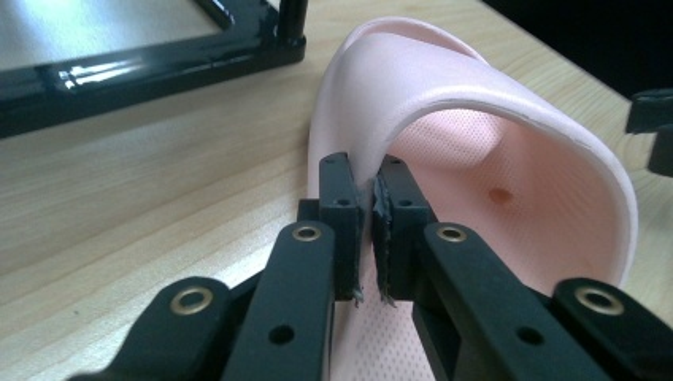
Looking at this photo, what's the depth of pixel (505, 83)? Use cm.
11.1
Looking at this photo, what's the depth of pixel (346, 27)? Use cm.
27.2
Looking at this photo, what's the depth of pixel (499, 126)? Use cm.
18.2
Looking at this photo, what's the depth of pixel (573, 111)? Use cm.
28.5
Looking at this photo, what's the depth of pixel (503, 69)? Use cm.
29.9
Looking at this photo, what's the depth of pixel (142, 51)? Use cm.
18.1
